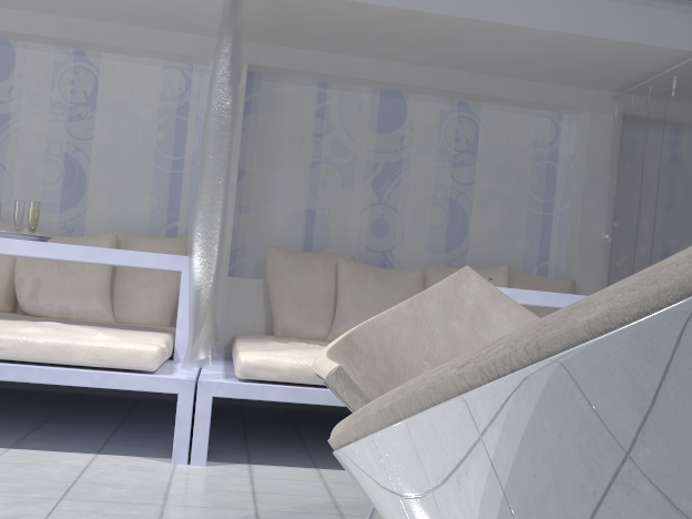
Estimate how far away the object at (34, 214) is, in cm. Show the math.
Edge pixels: (34, 199), (33, 233)
Physical span ≈ 14.7 cm
Span in pixels = √((34 − 33)² + (233 − 199)²) = 34 px
Focal length ≈ 980 px
Distance = focal length × physical span ÷ span in pixels = 980 × 14.7 ÷ 34 = 423.7 cm
